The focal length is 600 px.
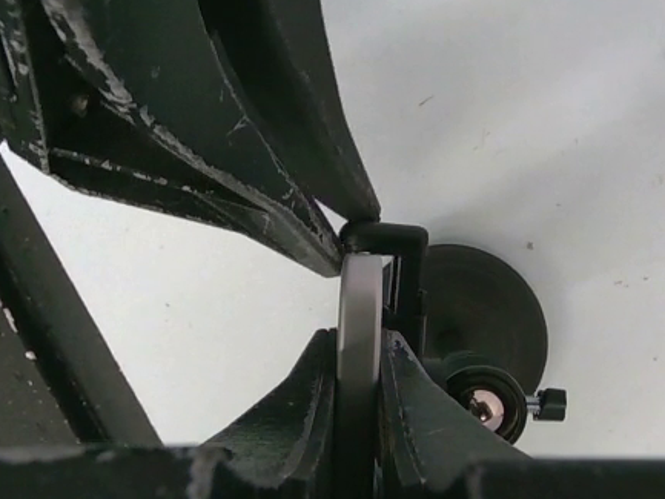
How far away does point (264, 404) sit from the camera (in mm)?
96

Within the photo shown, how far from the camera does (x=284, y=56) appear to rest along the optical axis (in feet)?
0.409

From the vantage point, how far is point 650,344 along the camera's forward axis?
343 mm

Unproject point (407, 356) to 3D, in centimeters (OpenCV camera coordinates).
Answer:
(1.5, 2.2, 11.9)

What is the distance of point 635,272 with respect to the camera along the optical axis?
1.131ft

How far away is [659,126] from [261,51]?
0.997 feet

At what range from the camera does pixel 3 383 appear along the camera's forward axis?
36.2cm

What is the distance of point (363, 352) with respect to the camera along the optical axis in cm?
11.2

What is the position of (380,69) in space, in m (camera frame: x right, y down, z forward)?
(0.028, -0.105, 0.356)

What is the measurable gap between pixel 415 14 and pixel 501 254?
15.0 centimetres

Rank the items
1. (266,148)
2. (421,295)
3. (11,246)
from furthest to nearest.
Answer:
(11,246) > (421,295) > (266,148)

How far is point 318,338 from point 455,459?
2.57 inches

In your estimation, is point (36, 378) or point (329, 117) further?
point (36, 378)

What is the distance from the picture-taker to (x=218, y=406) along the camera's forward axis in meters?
0.358

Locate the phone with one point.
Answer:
[361, 300]

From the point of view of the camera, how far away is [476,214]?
0.351 metres

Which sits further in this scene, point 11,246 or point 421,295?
point 11,246

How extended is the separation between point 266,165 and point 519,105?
26.3 centimetres
